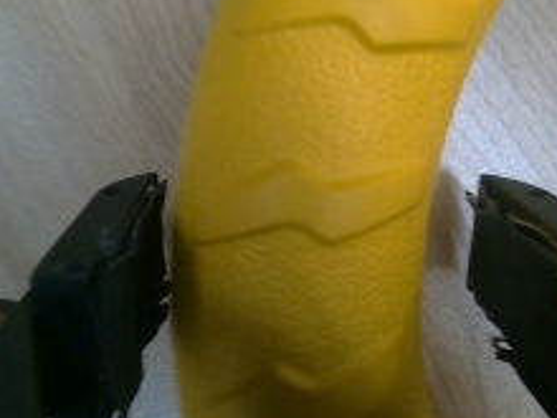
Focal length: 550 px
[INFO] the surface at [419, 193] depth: 7.8 cm
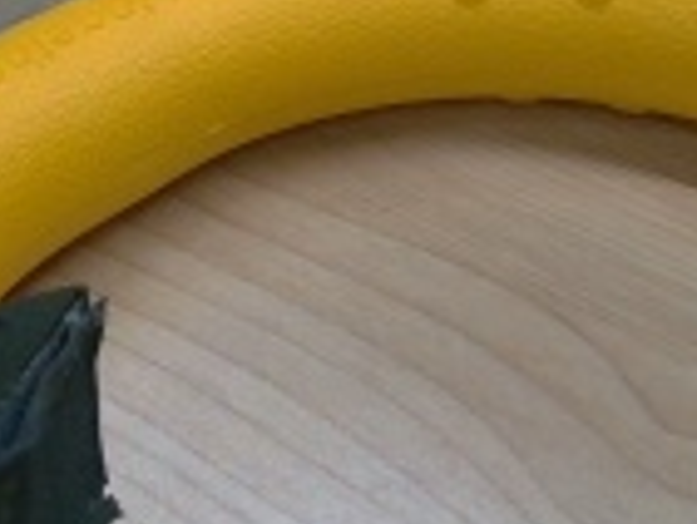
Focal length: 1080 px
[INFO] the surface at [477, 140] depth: 23.2 cm
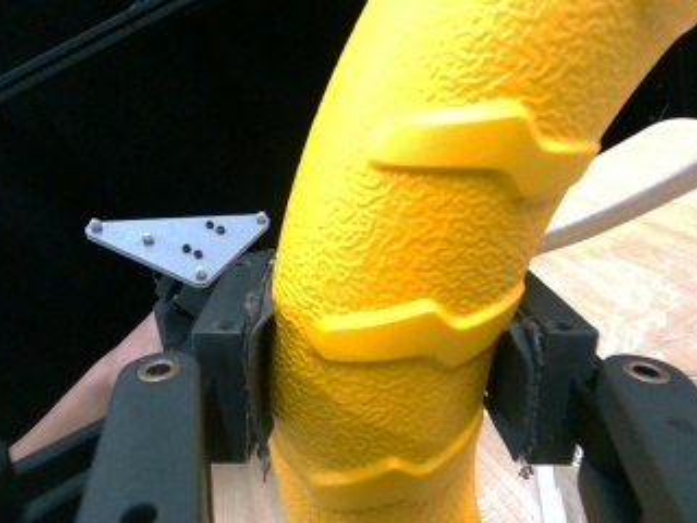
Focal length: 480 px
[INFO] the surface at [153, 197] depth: 104.8 cm
